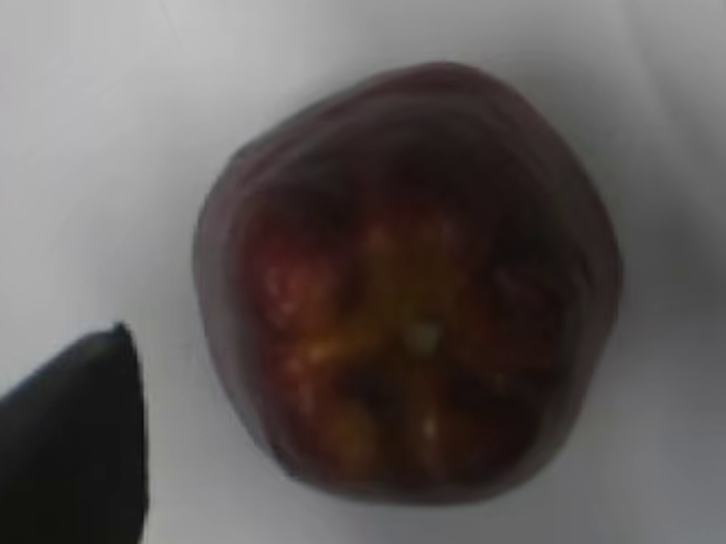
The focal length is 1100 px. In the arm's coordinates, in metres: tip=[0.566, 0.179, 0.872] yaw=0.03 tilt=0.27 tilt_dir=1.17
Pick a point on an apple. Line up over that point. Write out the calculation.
Apple: pixel (410, 279)
Where the gripper would land: (435, 327)
Error right in the image ≈ -0.003 m
Error up in the image ≈ 0.006 m
Image right, in the arm's axes = (cos(yaw), sin(yaw)) = (cos(0.03), sin(0.03)) = (1.000, 0.030)
Image up, in the arm's axes = (-sin(yaw), cos(yaw)) = (-0.030, 1.000)
Move = error right × image right + error up × image up = -0.003 × (1.000, 0.030) + 0.006 × (-0.030, 1.000) = (-0.003, 0.006) m
New position = tip + move = (0.566, 0.179) + (-0.003, 0.006) = (0.563, 0.185) m
Distance to move = √((-0.003)² + 0.006²) = 0.007 m
Lined up before moving (within 0.02 m)? 0.007 < 0.02, so yes
